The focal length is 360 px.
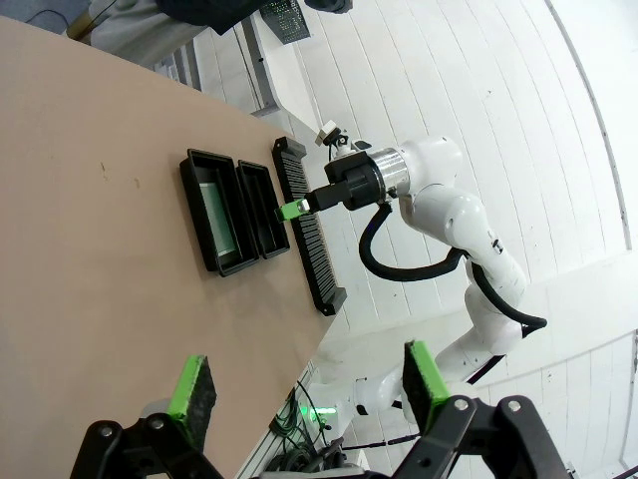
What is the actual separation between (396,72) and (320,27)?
58.4cm

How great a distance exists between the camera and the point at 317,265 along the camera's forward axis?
0.950 m

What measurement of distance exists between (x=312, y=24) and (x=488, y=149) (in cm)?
135.9

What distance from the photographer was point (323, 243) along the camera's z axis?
106.9 centimetres

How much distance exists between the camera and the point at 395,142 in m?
2.010

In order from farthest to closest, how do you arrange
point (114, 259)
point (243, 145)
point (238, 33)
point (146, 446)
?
point (238, 33) > point (243, 145) > point (114, 259) > point (146, 446)

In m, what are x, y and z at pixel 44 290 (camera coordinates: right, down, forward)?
(-0.232, 0.039, 0.243)

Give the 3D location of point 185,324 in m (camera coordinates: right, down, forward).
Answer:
(-0.165, 0.100, 0.423)

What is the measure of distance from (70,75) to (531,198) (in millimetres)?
2136

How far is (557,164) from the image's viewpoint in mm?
1741

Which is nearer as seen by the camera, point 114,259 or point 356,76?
point 114,259

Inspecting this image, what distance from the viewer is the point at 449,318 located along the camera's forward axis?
76.91 inches

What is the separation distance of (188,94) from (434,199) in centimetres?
44.5

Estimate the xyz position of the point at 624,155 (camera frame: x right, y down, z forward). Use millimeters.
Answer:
(1884, -549, 1586)

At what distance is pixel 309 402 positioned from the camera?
0.990 meters

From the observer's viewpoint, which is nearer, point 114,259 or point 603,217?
point 114,259

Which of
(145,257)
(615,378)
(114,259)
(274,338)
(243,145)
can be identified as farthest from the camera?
(615,378)

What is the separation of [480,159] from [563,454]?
2093 millimetres

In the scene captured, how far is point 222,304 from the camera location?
1.689 ft

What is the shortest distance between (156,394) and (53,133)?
0.958 feet

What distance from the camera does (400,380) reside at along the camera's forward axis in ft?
3.377

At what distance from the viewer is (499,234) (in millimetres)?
1886

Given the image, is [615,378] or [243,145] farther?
[615,378]
